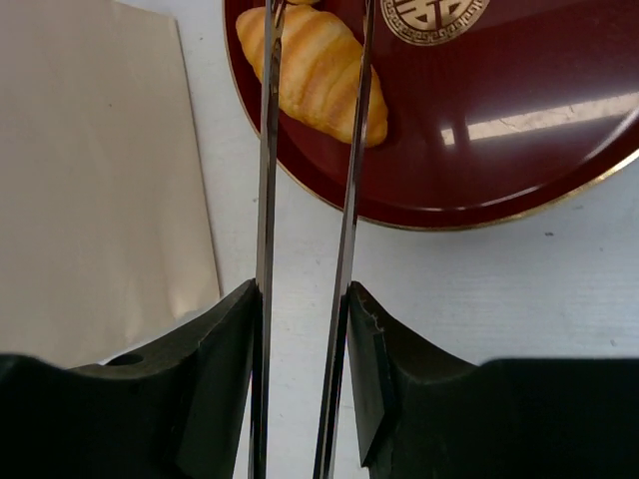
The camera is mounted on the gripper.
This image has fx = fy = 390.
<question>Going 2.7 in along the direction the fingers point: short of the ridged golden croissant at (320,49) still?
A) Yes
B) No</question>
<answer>A) Yes</answer>
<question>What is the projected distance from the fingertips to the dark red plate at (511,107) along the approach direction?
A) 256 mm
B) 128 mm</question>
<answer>B) 128 mm</answer>
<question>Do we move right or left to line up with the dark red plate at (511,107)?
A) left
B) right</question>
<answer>B) right</answer>
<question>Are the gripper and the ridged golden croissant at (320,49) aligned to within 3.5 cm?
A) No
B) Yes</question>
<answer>B) Yes</answer>
